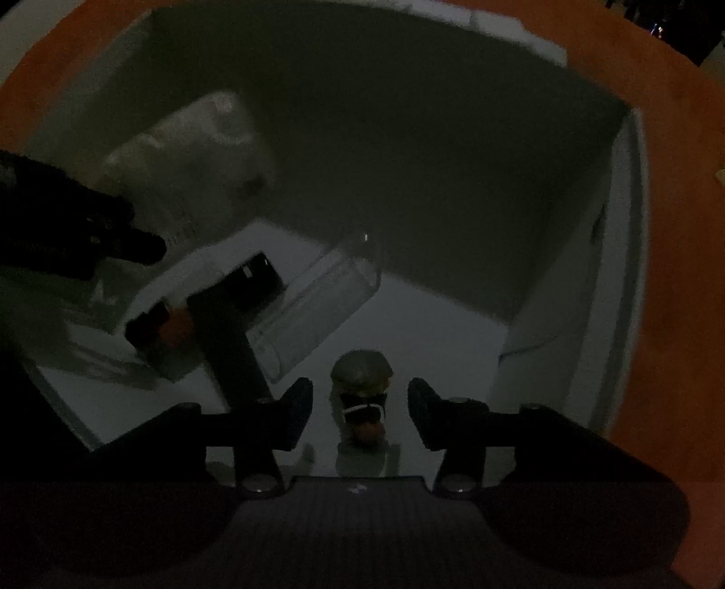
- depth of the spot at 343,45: 169 mm.
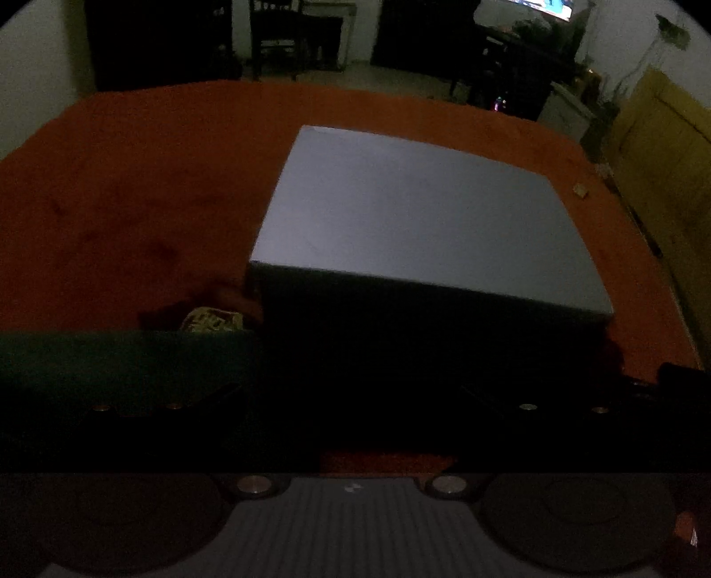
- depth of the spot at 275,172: 536 mm.
